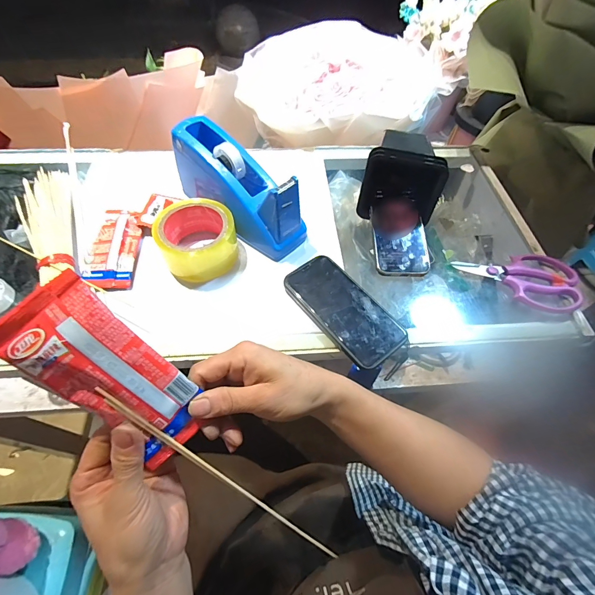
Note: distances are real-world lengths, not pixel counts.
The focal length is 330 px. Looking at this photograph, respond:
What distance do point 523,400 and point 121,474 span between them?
1.008 meters

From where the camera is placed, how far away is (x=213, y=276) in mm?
431

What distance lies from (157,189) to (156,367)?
0.428m

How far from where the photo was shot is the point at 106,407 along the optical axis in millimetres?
211

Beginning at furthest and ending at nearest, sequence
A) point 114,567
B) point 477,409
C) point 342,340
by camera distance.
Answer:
1. point 477,409
2. point 342,340
3. point 114,567

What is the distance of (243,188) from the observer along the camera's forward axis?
0.428 metres

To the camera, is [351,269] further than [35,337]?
Yes

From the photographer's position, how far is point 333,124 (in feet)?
2.369

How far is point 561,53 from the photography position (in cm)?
44.6

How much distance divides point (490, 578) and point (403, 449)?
0.307 ft

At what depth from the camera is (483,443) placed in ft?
3.148

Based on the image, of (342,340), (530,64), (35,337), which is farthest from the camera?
(530,64)

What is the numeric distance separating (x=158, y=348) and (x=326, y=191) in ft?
1.160

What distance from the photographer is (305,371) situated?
266mm

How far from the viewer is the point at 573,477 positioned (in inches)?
31.54

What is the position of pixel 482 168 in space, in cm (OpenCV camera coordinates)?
(33.3, -23.1, 58.3)

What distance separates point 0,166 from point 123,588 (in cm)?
66.1

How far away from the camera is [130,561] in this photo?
0.683 feet

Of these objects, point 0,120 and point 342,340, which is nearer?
point 342,340

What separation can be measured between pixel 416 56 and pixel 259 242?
1.139m

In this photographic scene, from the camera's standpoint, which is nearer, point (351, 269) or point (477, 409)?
point (351, 269)

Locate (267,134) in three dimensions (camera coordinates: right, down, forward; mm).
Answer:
(-75, -401, 800)

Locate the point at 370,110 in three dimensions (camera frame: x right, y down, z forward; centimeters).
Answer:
(16.0, -40.9, 71.0)
